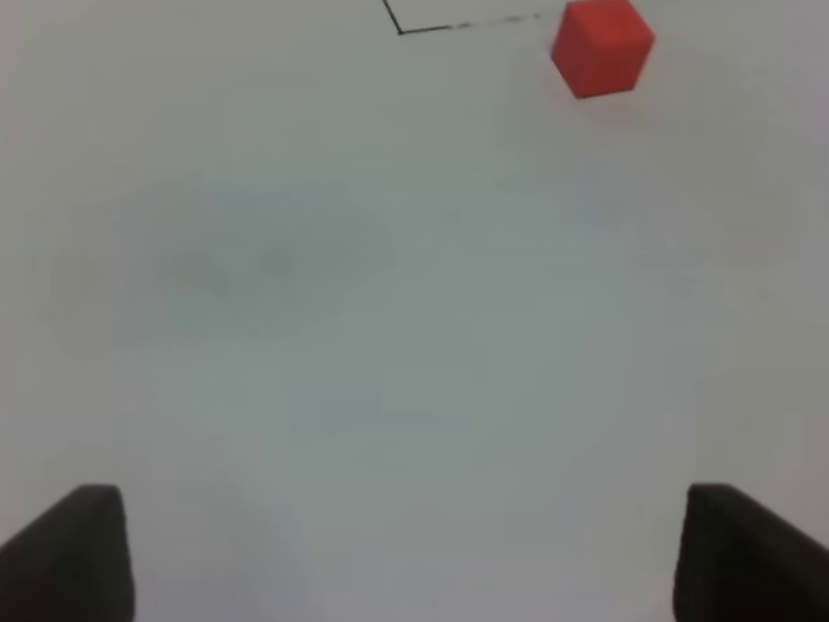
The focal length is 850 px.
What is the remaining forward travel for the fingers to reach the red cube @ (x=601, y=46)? 401 millimetres.
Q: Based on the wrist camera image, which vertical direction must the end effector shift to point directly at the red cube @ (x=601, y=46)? Up.
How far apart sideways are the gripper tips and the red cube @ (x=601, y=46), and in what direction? Right: 119 millimetres.
